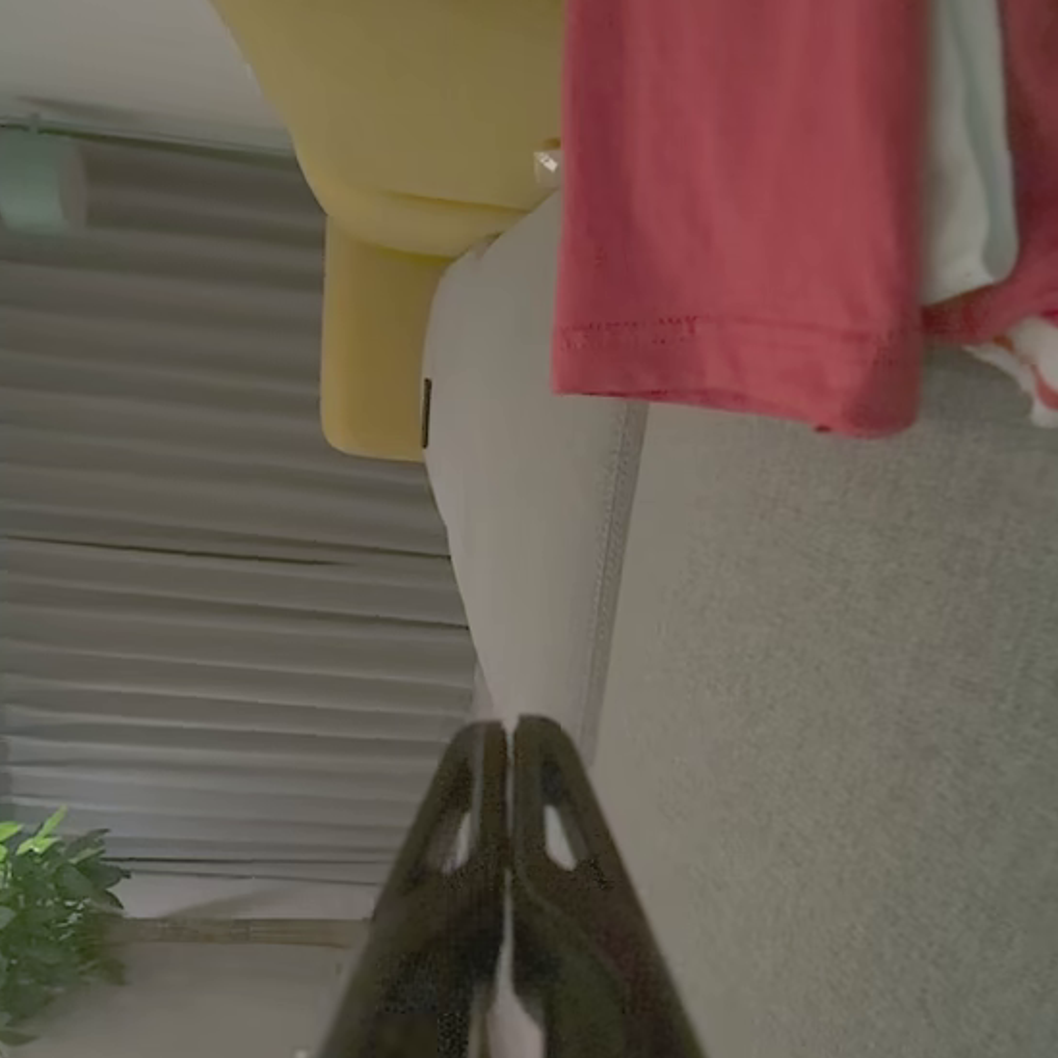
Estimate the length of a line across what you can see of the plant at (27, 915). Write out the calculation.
Physical size ~ 75.0 cm
Edge pixels: (20, 1044), (32, 834)
Apparent size = sqrt((32 - 20)**2 + (1044 - 834)**2) = 210 px
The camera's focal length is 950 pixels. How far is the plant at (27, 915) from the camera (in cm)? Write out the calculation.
Distance from the camera = focal length * physical size / apparent size = 950 * 75.0 / 210 = 339.3 cm
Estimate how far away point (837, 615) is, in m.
0.220
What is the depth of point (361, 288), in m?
2.734
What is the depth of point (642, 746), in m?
0.354
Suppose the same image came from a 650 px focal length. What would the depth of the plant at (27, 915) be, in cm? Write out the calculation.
Distance from the camera = focal length * physical size / apparent size = 650 * 75.0 / 210 = 232.1 cm
